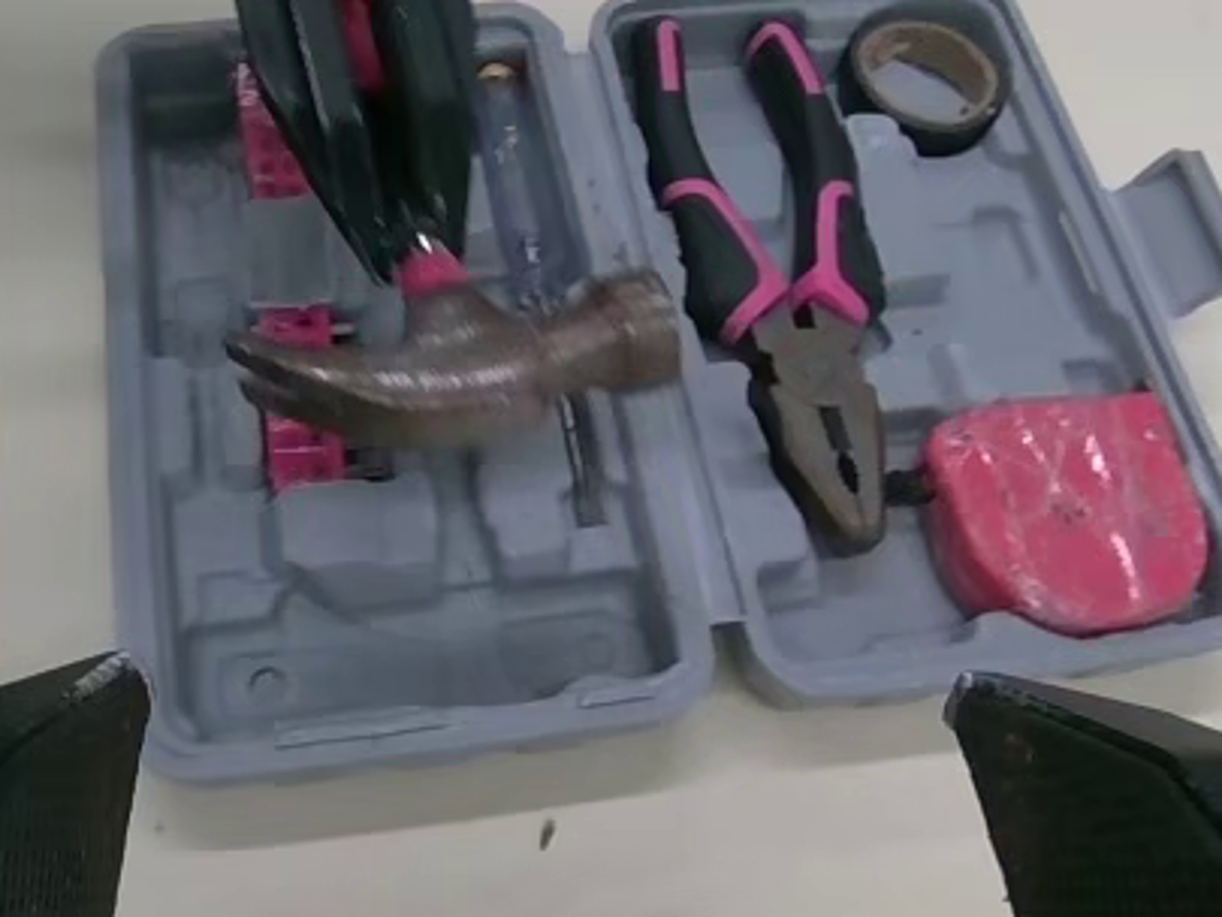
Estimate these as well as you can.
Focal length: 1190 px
The tape roll sits 322 mm from the camera.
To fit around the tape measure, the fingers should spread 60 mm.
A straight line from the tape roll to the screwdriver would be 127 mm long.
